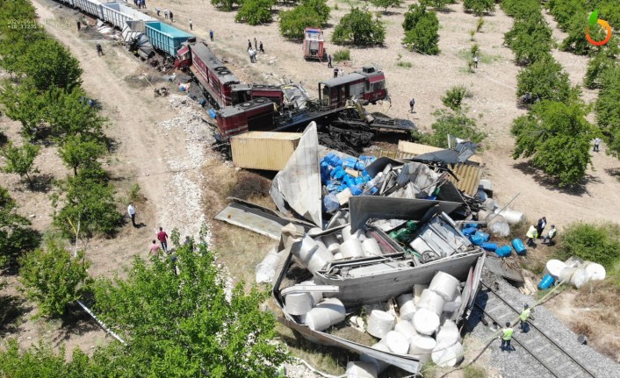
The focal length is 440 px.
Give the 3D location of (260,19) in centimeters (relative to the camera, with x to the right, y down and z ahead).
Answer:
(-497, -1696, 4438)

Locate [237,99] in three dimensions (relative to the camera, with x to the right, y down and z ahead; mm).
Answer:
(-4006, -4953, 24516)

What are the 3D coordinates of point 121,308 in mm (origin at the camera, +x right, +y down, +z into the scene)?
(-4206, 2667, 9898)

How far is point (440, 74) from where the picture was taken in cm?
3519

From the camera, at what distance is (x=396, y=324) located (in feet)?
47.2

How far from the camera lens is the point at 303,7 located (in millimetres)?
42375

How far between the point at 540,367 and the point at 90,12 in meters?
47.5

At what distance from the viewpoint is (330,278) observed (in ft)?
45.5

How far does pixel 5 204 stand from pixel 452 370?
18.7 metres

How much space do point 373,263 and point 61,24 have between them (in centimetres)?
4190

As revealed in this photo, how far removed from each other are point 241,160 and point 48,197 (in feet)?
29.7

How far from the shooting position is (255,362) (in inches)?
406

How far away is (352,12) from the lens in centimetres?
4028

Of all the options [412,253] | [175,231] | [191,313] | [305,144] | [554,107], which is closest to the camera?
[191,313]

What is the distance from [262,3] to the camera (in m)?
44.5

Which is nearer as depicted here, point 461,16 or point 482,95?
point 482,95

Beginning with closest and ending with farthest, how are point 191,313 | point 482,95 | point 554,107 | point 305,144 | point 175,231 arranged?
point 191,313, point 175,231, point 305,144, point 554,107, point 482,95

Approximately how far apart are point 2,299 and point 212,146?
40.2 feet

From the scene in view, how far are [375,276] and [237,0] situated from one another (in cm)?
4299

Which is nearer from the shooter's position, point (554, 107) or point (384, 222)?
point (384, 222)

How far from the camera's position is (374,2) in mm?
50281

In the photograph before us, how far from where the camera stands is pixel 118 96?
30.3 meters

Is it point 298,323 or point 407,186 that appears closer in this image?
point 298,323
